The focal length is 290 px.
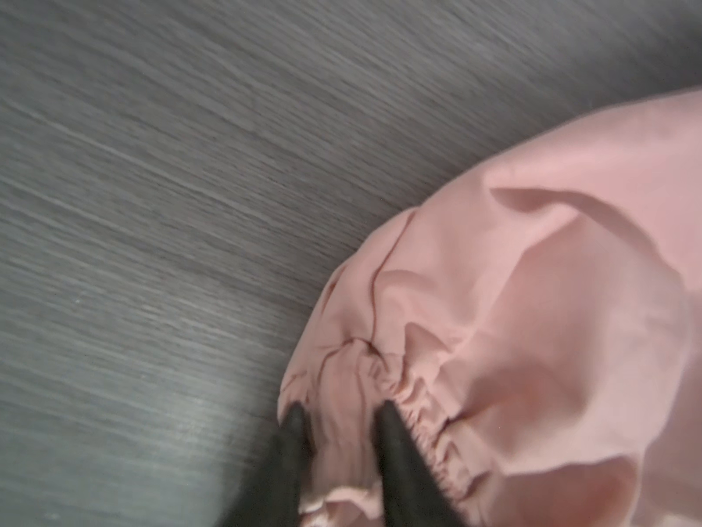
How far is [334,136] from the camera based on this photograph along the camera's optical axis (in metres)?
0.121

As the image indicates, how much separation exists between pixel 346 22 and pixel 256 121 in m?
0.052

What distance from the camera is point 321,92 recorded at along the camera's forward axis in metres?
0.118

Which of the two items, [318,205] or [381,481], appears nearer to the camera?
[381,481]

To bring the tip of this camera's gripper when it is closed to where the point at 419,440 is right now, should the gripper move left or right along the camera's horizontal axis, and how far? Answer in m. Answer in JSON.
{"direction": "right", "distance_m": 0.033}

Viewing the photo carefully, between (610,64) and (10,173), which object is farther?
(610,64)

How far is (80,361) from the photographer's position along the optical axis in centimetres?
11.3

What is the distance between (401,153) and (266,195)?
60 mm

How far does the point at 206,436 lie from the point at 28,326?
0.079m

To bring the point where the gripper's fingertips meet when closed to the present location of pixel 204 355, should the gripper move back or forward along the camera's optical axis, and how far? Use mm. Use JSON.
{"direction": "forward", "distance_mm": 27}

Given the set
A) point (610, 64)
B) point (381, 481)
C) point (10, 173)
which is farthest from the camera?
point (610, 64)

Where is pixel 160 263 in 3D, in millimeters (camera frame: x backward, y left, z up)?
(-114, 76, 0)

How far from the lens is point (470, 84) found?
0.427 ft

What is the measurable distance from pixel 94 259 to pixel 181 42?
0.272 feet

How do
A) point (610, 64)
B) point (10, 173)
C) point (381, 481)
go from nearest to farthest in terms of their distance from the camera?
point (381, 481), point (10, 173), point (610, 64)

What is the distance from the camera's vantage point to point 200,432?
127mm

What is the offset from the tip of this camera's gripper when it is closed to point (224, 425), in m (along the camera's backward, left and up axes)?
(-0.033, 0.051, -0.018)

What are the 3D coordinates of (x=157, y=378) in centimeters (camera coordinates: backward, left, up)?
(-12.0, 8.0, -4.4)

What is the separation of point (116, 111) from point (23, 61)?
1.23 inches

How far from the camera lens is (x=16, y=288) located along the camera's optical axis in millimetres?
104

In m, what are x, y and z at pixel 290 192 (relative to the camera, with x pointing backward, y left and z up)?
(-0.121, 0.025, 0.028)

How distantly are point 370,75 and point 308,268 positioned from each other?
0.080 m

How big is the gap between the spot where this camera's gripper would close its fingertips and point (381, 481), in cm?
2.2

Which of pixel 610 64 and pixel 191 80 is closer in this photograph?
pixel 191 80

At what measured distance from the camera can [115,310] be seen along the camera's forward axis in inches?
4.43

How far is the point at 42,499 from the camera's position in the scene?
0.117 meters

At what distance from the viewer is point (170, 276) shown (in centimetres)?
11.5
